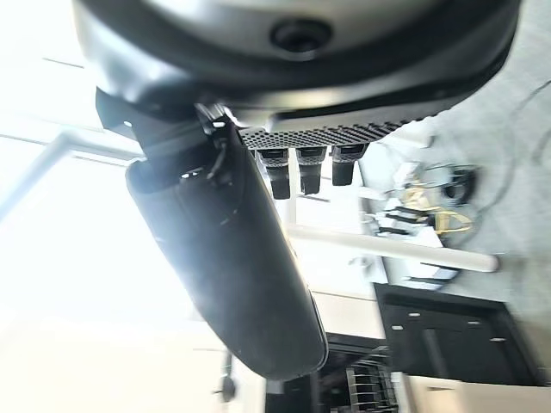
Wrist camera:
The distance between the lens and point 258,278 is 7.5 centimetres.
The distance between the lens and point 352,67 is 4.8 centimetres.
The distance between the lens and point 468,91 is 5.4 centimetres.
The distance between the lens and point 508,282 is 78.8 centimetres.
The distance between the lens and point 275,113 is 5.7 centimetres.
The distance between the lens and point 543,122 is 76.4 centimetres.
